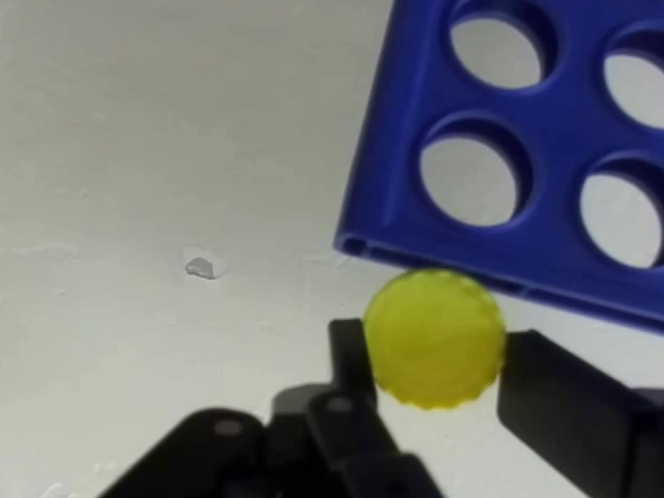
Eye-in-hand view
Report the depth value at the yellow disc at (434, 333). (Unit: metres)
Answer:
0.164 metres.
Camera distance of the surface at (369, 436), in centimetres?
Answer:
11.5 centimetres.
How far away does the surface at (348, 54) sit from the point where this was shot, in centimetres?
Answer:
37.1 centimetres.
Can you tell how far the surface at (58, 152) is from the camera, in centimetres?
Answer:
33.7 centimetres.
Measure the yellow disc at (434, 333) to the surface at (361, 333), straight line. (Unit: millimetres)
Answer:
19 millimetres.
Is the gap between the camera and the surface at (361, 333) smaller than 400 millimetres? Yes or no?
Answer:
Yes.
